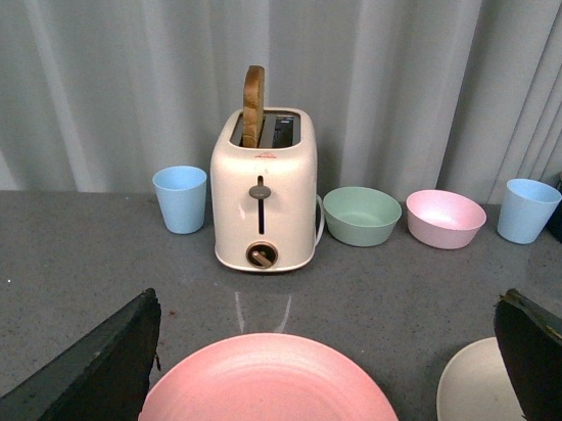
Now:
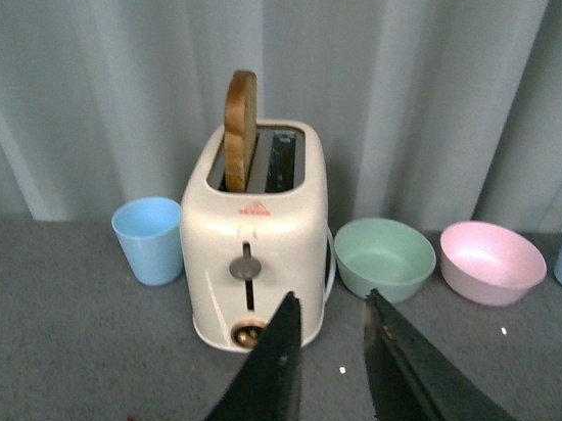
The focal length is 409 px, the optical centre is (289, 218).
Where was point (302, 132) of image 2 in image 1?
[298, 115]
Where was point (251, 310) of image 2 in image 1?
[262, 232]
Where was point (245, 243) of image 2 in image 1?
[259, 176]
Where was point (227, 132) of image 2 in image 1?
[245, 106]
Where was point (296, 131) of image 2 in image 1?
[294, 114]
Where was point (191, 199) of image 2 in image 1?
[220, 150]
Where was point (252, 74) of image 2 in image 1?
[262, 68]
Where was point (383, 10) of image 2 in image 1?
[358, 24]
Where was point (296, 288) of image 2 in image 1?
[296, 213]
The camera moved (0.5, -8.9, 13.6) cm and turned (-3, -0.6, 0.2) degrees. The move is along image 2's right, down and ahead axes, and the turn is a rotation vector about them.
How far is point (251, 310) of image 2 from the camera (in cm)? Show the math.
In image 1: (262, 232)
Lens distortion: small
With the camera's turn undone = (262, 232) rotated by (3, 0.6, -0.2) degrees = (266, 211)
Parallax in y = 211 - 310 = -99 px
Pixels from centre = 211 - 218 = -7 px
Depth = (focal length * move down - pixels from centre * move ahead) / parallax = (409 * (-8.9) - (-7) * 13.6) / (-99) = (-3640.1 - (-95.2)) / (-99) = -3544.9 / (-99) = 35.8 cm
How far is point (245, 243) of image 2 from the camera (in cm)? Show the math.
In image 1: (259, 176)
Lens distortion: small
With the camera's turn undone = (259, 176) rotated by (3, 0.6, -0.2) degrees = (263, 154)
Parallax in y = 154 - 243 = -89 px
Pixels from centre = 154 - 218 = -64 px
Depth = (focal length * move down - pixels from centre * move ahead) / parallax = (409 * (-8.9) - (-64) * 13.6) / (-89) = (-3640.1 - (-870.4)) / (-89) = -2769.7 / (-89) = 31.1 cm
